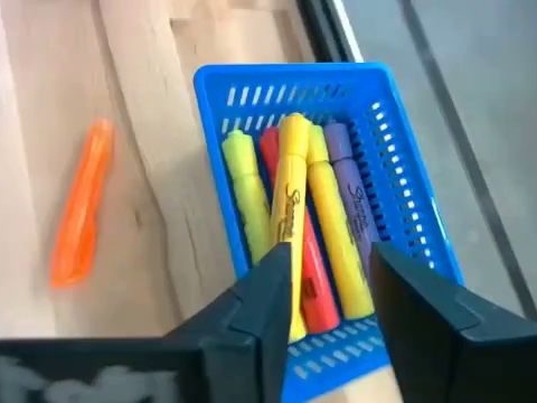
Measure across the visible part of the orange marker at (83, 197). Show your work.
True size ≈ 8.8 cm
Edges: (67, 287), (98, 119)
Size in the image = √((98 − 67)² + (287 − 119)²) = 171 px
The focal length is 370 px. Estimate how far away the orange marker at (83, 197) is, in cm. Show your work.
Depth = focal length × true size / size in the image = 370 × 8.8 / 171 = 19.0 cm
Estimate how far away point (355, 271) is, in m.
0.21
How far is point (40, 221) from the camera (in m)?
0.18
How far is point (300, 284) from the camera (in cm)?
19.6
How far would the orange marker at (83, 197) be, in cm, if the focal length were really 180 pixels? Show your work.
Depth = focal length × true size / size in the image = 180 × 8.8 / 171 = 9.3 cm
